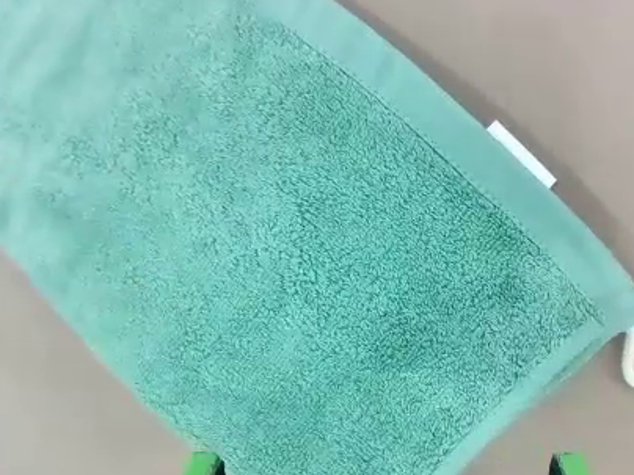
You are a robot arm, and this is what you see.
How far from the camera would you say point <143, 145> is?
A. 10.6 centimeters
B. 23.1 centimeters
B.
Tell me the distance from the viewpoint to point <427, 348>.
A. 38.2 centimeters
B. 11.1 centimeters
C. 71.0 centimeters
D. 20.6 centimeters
D.
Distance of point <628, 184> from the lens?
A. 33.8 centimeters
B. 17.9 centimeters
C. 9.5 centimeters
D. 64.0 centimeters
B.
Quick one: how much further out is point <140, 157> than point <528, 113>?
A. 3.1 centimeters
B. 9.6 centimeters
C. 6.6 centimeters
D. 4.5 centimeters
D.
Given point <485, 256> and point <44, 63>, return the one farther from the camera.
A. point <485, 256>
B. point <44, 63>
B.
